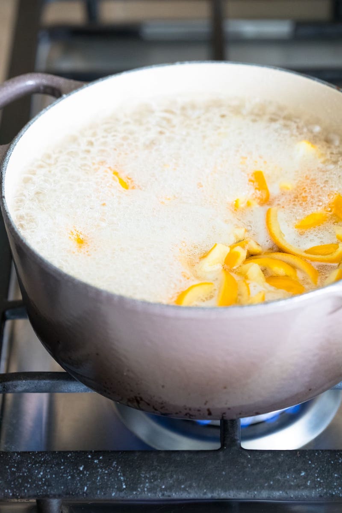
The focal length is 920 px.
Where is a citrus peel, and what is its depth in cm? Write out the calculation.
Position in the image: (297, 264)
Edges: (267, 253), (318, 275)
Size in pixels = √((318 - 267)² + (275 - 253)²) = 56 px
Real size ≈ 4.0 cm
Distance = focal length × real size / size in pixels = 920 × 4.0 / 56 = 65.7 cm
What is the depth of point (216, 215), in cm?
72.5
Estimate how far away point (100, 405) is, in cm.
74.3
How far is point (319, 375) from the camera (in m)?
0.623
